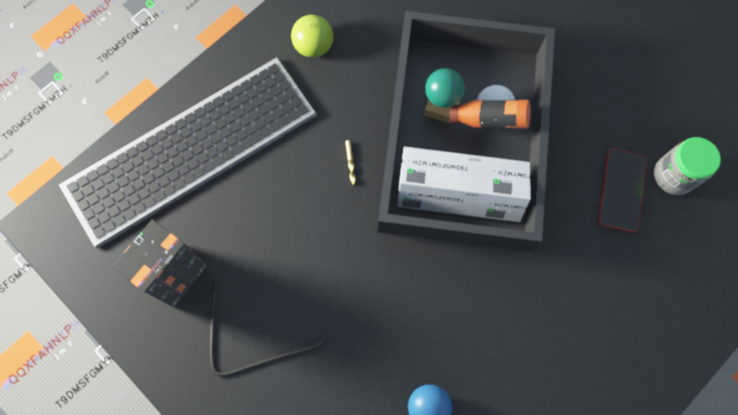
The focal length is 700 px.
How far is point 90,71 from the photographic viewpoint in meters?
2.123

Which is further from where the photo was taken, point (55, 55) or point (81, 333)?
point (55, 55)

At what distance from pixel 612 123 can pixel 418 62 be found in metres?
0.361

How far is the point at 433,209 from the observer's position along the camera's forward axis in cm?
116.4

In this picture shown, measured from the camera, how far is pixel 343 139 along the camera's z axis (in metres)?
1.226

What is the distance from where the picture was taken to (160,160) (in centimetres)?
119.4

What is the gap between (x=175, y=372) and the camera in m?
1.114

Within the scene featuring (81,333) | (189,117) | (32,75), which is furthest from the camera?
(32,75)

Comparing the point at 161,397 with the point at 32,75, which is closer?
the point at 161,397

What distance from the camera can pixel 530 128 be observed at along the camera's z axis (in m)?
1.232

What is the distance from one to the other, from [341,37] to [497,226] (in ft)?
1.469

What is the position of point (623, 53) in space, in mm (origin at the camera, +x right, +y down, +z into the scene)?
(464, -281, 1278)

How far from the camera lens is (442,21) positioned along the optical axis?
120.8cm

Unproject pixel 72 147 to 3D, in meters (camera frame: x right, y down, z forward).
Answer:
(-0.870, -0.175, 2.054)

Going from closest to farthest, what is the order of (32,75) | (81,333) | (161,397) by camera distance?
(161,397) → (81,333) → (32,75)

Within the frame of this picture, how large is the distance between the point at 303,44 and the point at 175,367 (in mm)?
582

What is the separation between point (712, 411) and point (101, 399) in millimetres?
1629

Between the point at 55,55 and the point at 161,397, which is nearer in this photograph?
the point at 161,397

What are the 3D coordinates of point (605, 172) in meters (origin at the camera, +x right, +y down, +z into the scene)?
(0.408, -0.060, 1.206)

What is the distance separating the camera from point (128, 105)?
2.093 m

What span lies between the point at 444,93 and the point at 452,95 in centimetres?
1.4

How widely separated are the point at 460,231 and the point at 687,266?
397 mm

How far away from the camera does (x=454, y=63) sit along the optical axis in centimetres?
126.5
